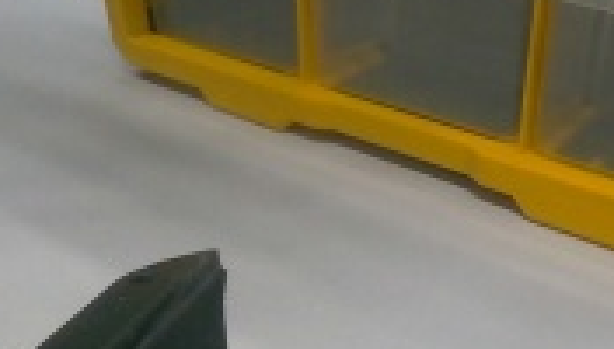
[request] Between the surface at column 242, row 78 and the surface at column 85, row 50, how far is it?
[reply] Straight line: 0.152 m.
[request] between the surface at column 92, row 214 and the surface at column 12, row 109 which is further from camera
[reply] The surface at column 12, row 109, it's more distant.
[request] Estimate how far from the lens the surface at column 61, row 197 is.
[reply] Somewhere near 0.348 m.
[request] For this image, determine the depth of the surface at column 221, row 141.
[reply] About 0.391 m from the camera.
[request] Would the surface at column 500, row 218 be more than 0.13 m from the camera in this shot? (Y/N)
[reply] Y
[request] How far from the camera would you say the surface at column 242, row 78 is?
[reply] That's 0.399 m.
[request] So how far is the surface at column 61, row 197 from the surface at column 221, row 141?
[reply] Looks like 0.080 m.
